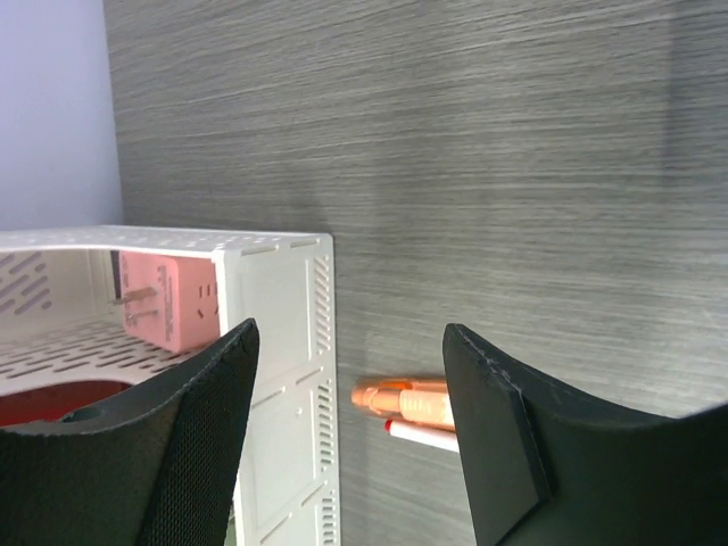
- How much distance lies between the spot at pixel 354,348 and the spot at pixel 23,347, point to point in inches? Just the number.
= 9.4
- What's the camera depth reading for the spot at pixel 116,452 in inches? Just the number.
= 2.4
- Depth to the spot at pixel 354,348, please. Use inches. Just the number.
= 11.2
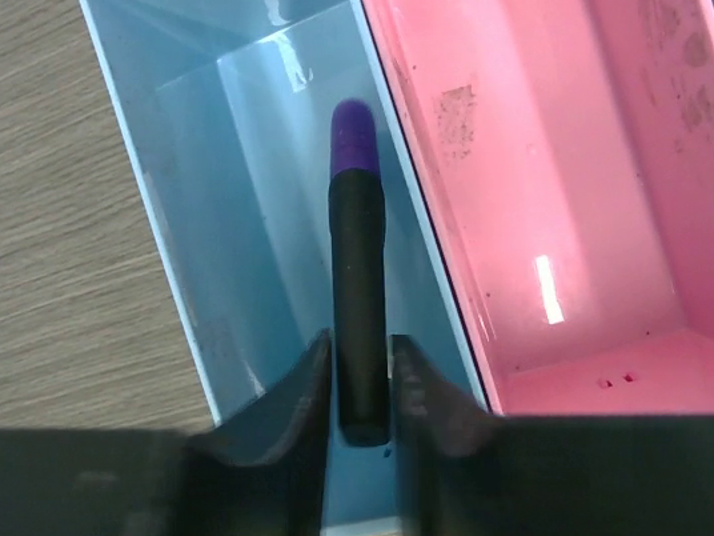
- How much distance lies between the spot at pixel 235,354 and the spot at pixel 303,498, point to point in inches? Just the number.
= 3.5
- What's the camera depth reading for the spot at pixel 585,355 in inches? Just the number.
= 7.4
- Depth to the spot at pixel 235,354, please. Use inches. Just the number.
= 6.4
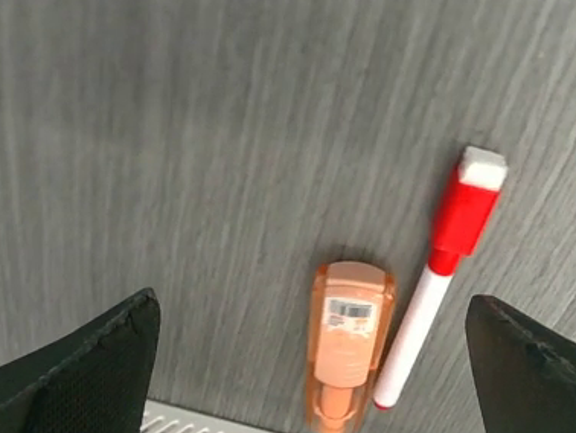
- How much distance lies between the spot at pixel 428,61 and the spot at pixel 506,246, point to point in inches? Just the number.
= 2.6
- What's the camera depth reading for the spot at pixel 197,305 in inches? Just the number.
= 8.7
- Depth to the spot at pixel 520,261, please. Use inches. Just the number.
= 7.4
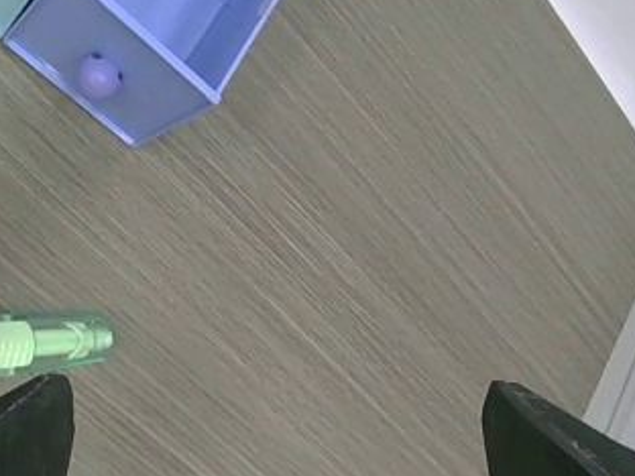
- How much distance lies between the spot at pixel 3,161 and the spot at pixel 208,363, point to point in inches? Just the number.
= 5.1
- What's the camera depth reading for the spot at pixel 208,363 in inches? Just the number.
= 14.8
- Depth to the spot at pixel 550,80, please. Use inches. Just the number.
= 22.5
